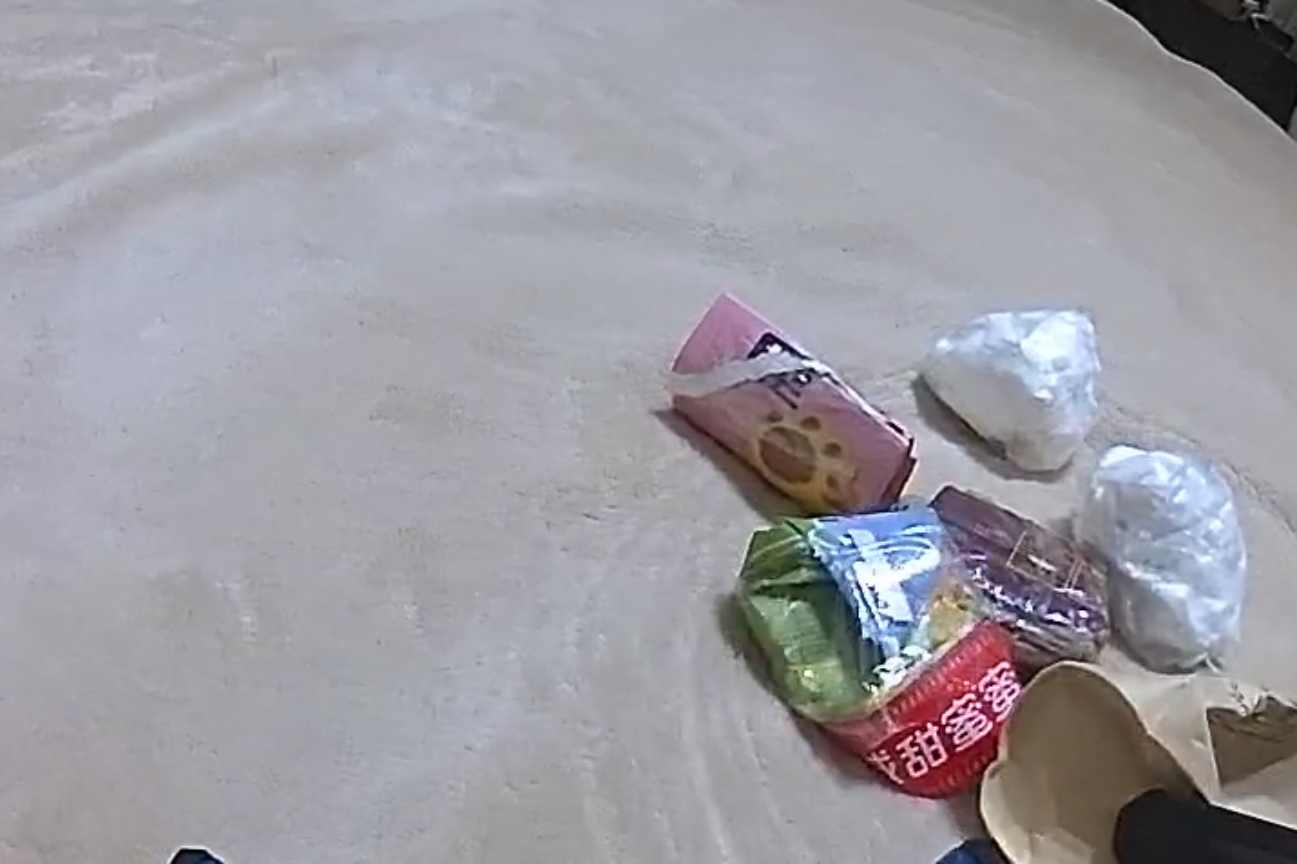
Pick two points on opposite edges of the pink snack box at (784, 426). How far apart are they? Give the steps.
Actual size ≈ 3.2 cm
Edge pixels: (753, 468), (831, 367)
Size in the image = sqrt((831 - 753)^2 + (468 - 367)^2) = 128 px
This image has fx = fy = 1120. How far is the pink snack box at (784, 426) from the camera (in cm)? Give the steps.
Depth = focal length * actual size / size in the image = 1120 * 3.2 / 128 = 28.0 cm
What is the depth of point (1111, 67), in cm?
88.1
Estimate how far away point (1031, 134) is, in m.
0.584
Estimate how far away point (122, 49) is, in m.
0.368
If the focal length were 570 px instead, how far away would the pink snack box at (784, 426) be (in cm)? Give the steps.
Depth = focal length * actual size / size in the image = 570 * 3.2 / 128 = 14.2 cm
